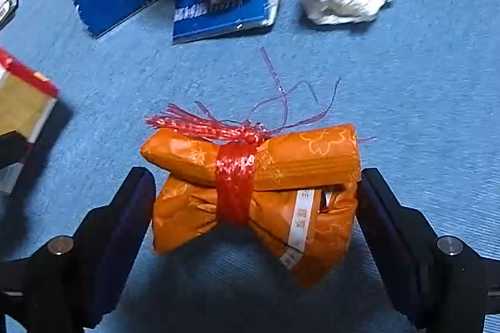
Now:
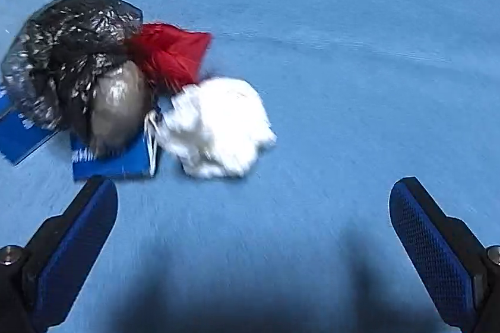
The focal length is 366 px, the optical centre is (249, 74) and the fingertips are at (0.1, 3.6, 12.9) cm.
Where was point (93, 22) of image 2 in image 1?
out of view
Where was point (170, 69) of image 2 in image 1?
out of view
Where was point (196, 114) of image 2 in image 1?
out of view
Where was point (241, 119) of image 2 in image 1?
out of view
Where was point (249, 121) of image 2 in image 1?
out of view
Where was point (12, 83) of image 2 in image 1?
out of view
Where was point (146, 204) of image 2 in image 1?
[262, 54]
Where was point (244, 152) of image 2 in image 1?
out of view
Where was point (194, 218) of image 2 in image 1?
[317, 64]
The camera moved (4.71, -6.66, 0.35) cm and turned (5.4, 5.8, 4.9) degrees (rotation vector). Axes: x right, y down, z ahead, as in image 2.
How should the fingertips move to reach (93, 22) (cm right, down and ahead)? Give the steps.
In image 1: out of view, so can't triangulate
Depth by eye: about 19.3 cm
Right of the camera: about -8.9 cm
Down from the camera: about -3.0 cm
Offset = (right, down, depth) - fingertips = (-8.9, -3.0, 19.3) - (0.1, 3.6, 12.9) = (-9.0, -6.6, 6.4) cm
Is that point where the fingertips would close? no
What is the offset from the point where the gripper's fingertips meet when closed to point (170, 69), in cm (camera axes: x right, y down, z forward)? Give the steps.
In image 1: out of view, so can't triangulate
Depth by eye: about 19.6 cm
Right of the camera = (x - centre x) * depth / focal length = (170 - 249) * 19.6 / 366 = -4.2 cm
Down from the camera = (y - centre y) * depth / focal length = (69 - 74) * 19.6 / 366 = -0.3 cm
Offset = (right, down, depth) - fingertips = (-4.2, -0.3, 19.6) - (0.1, 3.6, 12.9) = (-4.3, -3.9, 6.7) cm
Is that point where the fingertips would close? no
